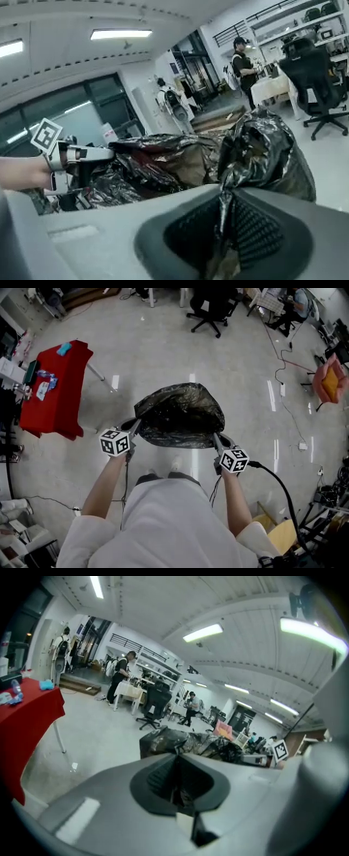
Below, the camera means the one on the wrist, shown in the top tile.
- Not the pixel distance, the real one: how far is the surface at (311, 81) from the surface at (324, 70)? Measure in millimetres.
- ~190 mm
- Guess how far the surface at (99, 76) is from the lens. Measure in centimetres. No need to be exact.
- ~390 cm
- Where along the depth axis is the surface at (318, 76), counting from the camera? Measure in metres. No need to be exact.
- ~0.80 m
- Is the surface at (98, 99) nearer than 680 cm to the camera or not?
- Yes
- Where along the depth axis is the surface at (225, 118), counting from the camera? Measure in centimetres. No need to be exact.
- ~345 cm
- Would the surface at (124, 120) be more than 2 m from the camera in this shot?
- Yes
